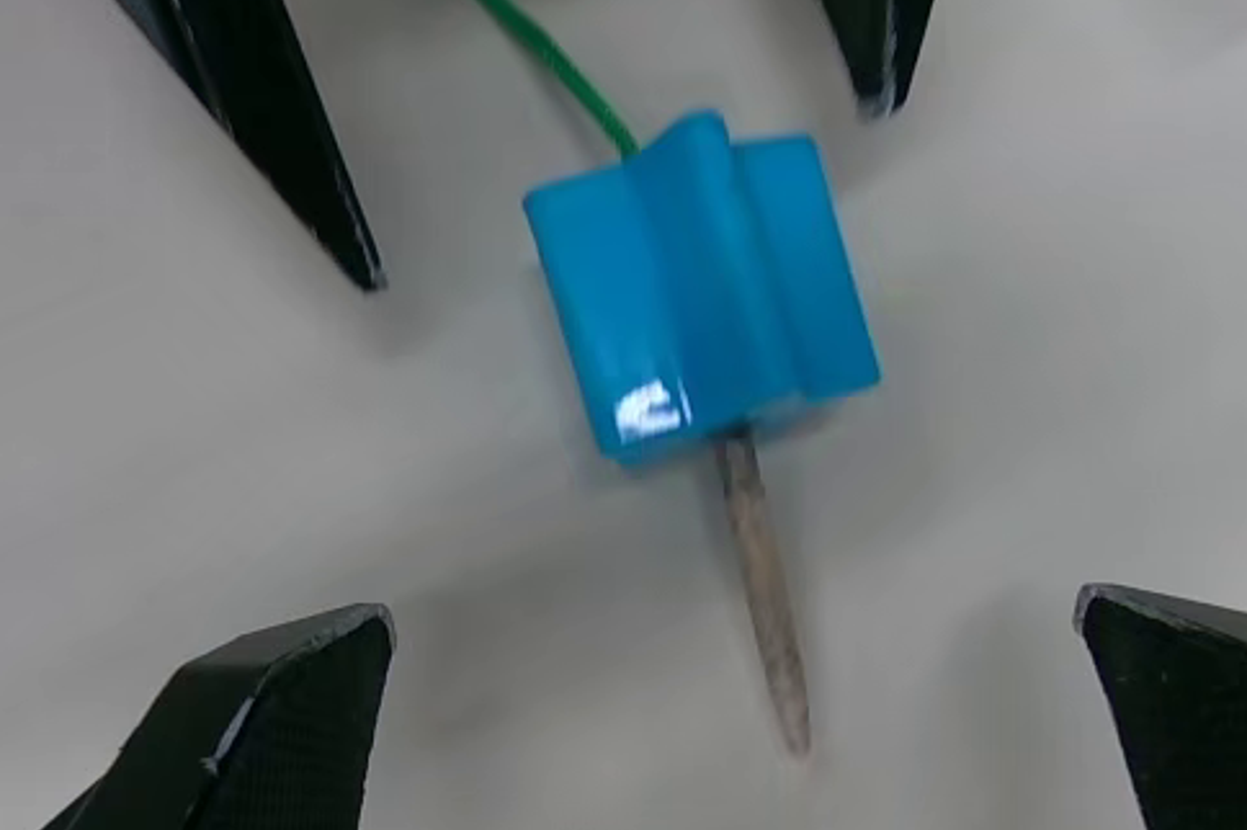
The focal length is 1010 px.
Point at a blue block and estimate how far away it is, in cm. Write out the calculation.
Pixel: (696, 259)
Edge pixels: (660, 141), (745, 422)
Span in pixels = sqrt((745 - 660)**2 + (422 - 141)**2) = 294 px
Real span ~ 3.1 cm
Distance from the camera = focal length * real span / span in pixels = 1010 * 3.1 / 294 = 10.6 cm
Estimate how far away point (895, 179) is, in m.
0.13
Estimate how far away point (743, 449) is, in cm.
12.2
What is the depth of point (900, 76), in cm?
11.9
